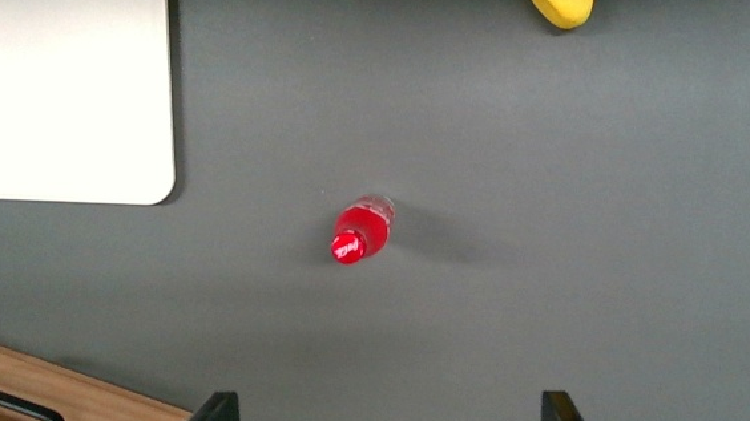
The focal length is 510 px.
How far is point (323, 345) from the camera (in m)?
0.630
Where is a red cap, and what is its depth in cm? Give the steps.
Position in the image: (347, 247)
Opposite edges: (331, 247), (365, 247)
Apparent size = 365 - 331 = 34 px
Actual size ≈ 2.8 cm
Distance = focal length * actual size / apparent size = 510 * 2.8 / 34 = 42.0 cm
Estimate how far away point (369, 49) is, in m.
0.570
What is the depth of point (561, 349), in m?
0.623
